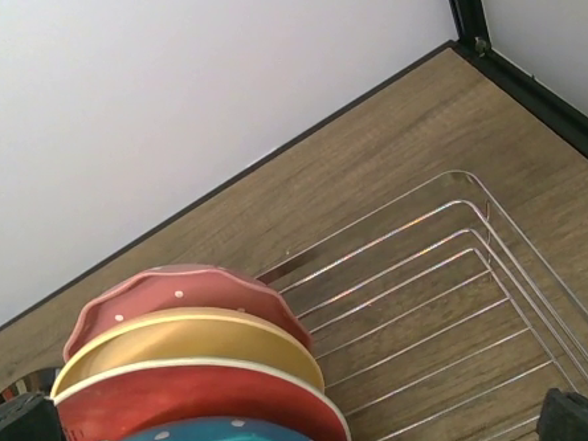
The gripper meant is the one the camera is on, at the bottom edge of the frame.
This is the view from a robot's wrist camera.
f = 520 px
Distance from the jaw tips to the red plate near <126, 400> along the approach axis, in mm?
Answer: 161 millimeters.
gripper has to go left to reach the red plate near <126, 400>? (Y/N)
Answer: Y.
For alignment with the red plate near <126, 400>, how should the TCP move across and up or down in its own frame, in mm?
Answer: Left 100 millimeters; down 143 millimeters.
